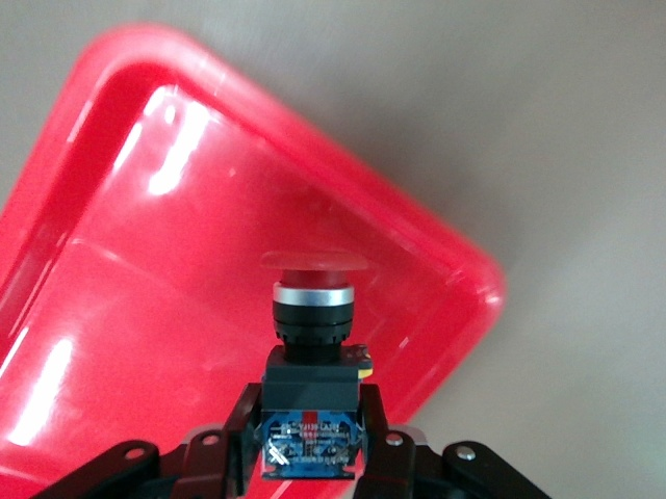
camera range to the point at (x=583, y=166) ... 26.0cm
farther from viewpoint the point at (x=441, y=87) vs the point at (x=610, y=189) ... the point at (x=610, y=189)
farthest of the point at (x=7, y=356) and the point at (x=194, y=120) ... the point at (x=7, y=356)
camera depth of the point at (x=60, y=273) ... 23.5cm
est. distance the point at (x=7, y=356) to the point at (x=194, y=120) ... 18.8cm
